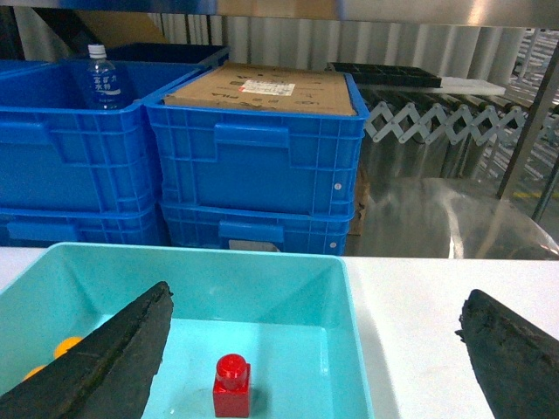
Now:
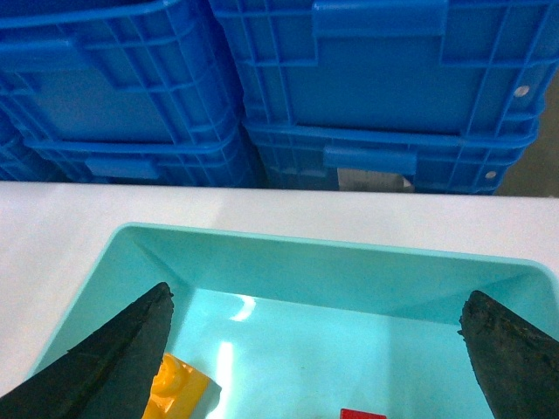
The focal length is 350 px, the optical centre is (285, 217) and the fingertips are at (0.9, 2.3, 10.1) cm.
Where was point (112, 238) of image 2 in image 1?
[43, 254]
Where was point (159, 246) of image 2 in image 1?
[84, 266]
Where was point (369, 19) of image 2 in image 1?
[247, 135]
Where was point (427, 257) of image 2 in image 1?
[278, 257]
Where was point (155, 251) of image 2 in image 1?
[77, 272]
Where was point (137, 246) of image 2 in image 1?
[64, 266]
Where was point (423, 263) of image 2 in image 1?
[275, 261]
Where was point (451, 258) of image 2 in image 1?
[291, 257]
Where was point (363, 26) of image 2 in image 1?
[244, 139]
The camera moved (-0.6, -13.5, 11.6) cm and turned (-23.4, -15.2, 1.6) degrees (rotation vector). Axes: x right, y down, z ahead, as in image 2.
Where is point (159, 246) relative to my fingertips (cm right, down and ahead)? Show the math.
Match in image 1: (84, 266)
Lens distortion: small
With the camera's turn undone = (84, 266) rotated by (23.4, 15.2, -1.6) degrees = (190, 126)
Disparity in y = 126 - 246 = -120 px
Pixels from centre = 126 - 217 = -91 px
Depth = (focal length * move down - pixels from centre * move ahead) / disparity = (350 * (-13.5) - (-91) * 11.6) / (-120) = (-4725 - (-1055.6)) / (-120) = -3669.4 / (-120) = 30.6 cm
Right of the camera = (x - centre x) * depth / focal length = (159 - 285) * 30.6 / 350 = -11.0 cm
Down from the camera = (y - centre y) * depth / focal length = (246 - 217) * 30.6 / 350 = 2.5 cm
Offset = (right, down, depth) - fingertips = (-11.0, 2.5, 30.6) - (0.9, 2.3, 10.1) = (-11.9, 0.2, 20.5) cm
Between the fingers? no
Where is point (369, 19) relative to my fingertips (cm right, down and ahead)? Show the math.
Match in image 1: (247, 135)
Lens distortion: small
With the camera's turn undone = (247, 135) rotated by (23.4, 15.2, -1.6) degrees = (339, -45)
Disparity in y = -45 - 19 = -64 px
Pixels from centre = -45 - 217 = -262 px
Depth = (focal length * move down - pixels from centre * move ahead) / disparity = (350 * (-13.5) - (-262) * 11.6) / (-64) = (-4725 - (-3039.2)) / (-64) = -1685.8 / (-64) = 26.3 cm
Right of the camera ~ 6.4 cm
Down from the camera ~ -15.1 cm
Offset = (right, down, depth) - fingertips = (6.4, -15.1, 26.3) - (0.9, 2.3, 10.1) = (5.5, -17.4, 16.2) cm
Between the fingers? no
